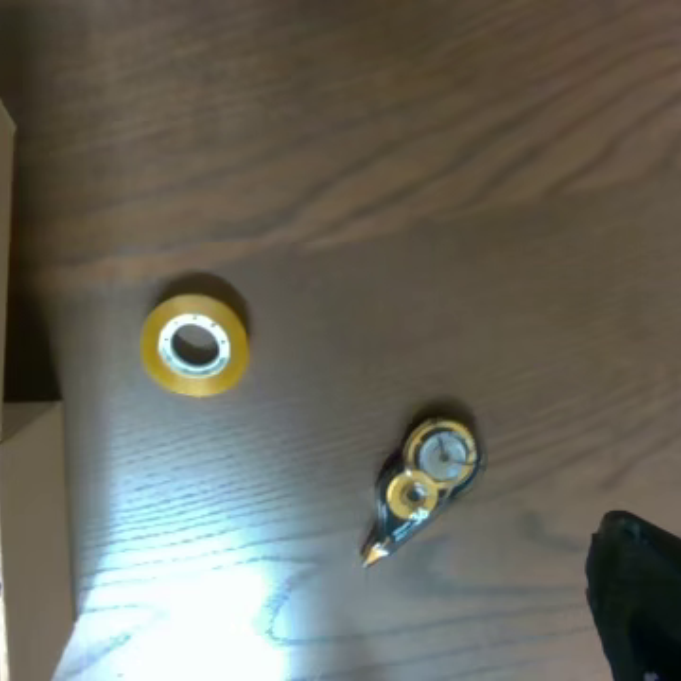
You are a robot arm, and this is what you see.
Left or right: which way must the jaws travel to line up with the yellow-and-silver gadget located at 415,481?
right
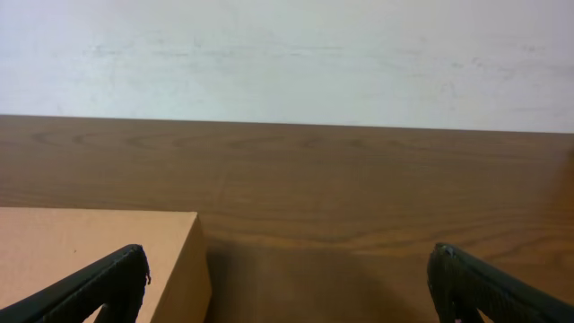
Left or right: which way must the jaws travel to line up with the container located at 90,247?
left
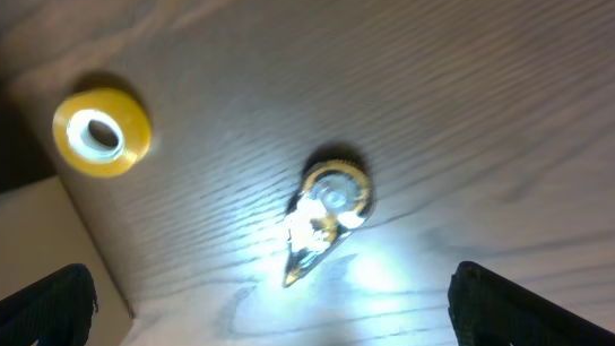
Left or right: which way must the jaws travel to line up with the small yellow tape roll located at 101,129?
left
